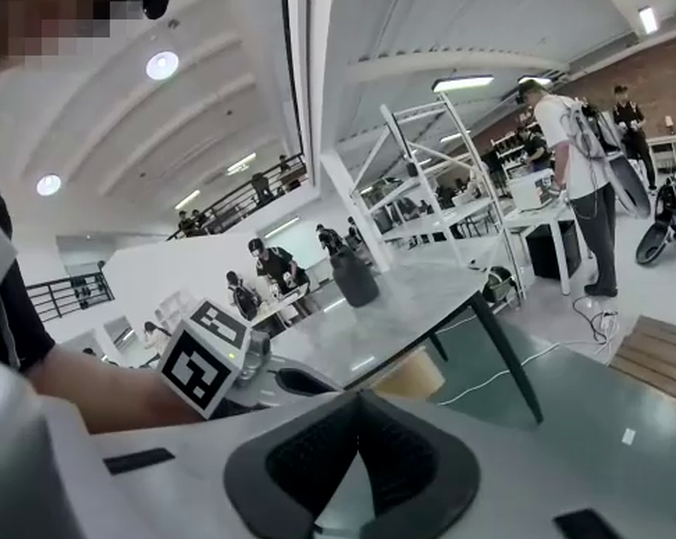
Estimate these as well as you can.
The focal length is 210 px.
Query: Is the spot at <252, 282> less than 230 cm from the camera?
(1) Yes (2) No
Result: 2
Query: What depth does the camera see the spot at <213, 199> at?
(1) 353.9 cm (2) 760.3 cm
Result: 2
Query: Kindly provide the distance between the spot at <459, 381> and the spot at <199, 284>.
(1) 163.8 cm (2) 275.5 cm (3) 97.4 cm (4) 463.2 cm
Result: 4
